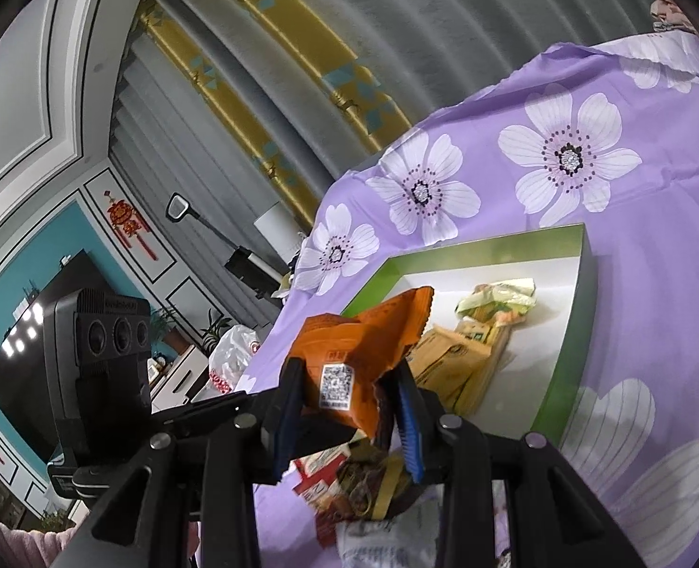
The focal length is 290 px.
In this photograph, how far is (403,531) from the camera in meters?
0.129

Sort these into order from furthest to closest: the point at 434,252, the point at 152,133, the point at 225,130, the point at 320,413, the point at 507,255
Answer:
the point at 152,133 → the point at 225,130 → the point at 434,252 → the point at 507,255 → the point at 320,413

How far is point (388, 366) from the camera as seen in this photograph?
0.340 feet

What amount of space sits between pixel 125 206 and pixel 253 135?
174.0 centimetres

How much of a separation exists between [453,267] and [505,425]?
198 millimetres

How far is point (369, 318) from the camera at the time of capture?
0.395 feet

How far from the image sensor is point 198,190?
1.586 metres

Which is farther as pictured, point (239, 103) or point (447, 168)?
point (239, 103)

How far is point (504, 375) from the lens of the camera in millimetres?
213

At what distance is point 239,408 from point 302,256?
2.063 feet

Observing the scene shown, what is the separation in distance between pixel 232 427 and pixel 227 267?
1470 millimetres

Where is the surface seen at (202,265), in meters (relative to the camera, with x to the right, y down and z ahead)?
(-1.192, -0.161, 2.145)

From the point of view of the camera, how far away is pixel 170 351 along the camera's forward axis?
1.999 metres

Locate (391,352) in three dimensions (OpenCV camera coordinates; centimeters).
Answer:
(1.6, 2.6, 10.8)

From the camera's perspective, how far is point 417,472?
0.064 metres

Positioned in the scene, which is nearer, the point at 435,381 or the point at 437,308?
the point at 435,381

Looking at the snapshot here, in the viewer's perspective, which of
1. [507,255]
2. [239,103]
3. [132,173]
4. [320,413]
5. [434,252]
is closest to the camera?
[320,413]

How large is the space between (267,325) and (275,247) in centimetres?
113.2

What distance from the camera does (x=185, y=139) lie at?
1.353 metres

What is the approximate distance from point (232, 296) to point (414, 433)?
7.771 ft

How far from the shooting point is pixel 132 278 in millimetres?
1933

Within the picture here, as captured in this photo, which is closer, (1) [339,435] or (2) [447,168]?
(1) [339,435]

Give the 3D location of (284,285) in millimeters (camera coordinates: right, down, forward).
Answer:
(-201, 5, 882)
